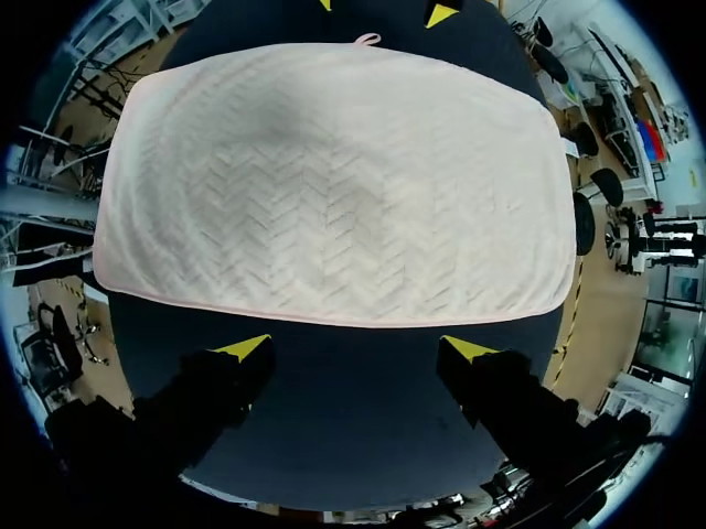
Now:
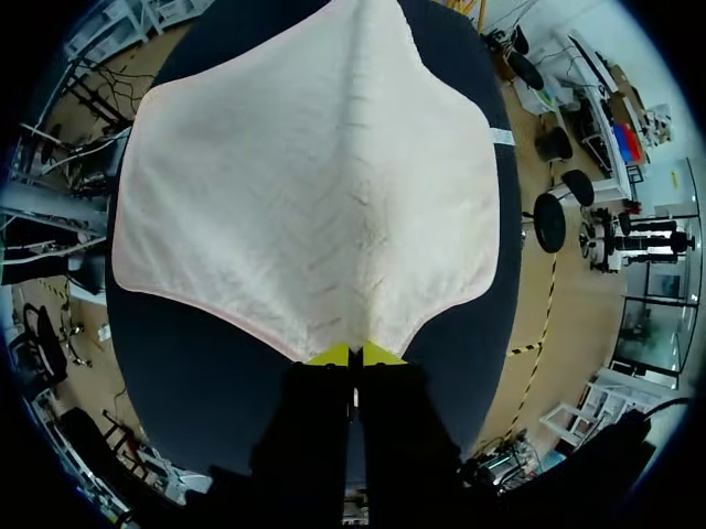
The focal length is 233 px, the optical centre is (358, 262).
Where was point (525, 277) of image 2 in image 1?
hidden
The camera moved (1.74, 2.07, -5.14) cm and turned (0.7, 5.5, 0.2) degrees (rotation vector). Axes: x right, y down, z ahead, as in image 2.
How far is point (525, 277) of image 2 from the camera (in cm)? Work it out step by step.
Match in image 1: hidden, so can't triangulate
Depth by eye ≈ 120.8 cm
